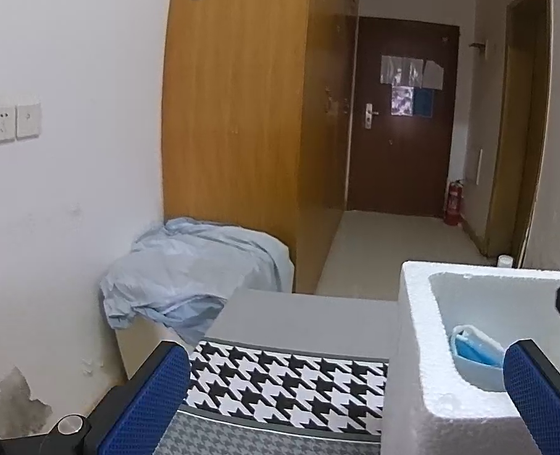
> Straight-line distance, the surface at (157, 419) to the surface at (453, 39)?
409.8 cm
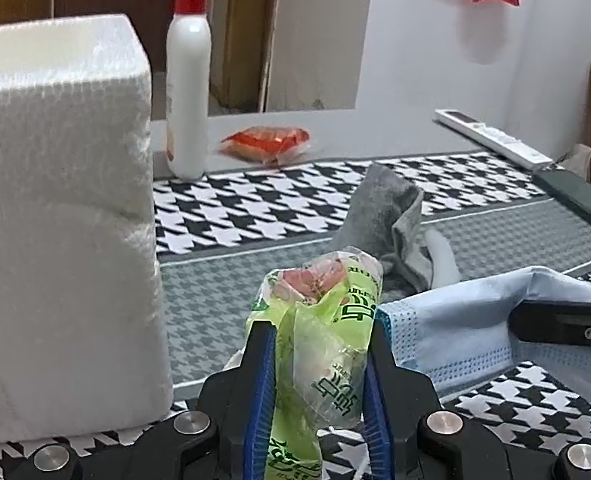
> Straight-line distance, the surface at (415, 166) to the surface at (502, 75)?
149.6 cm
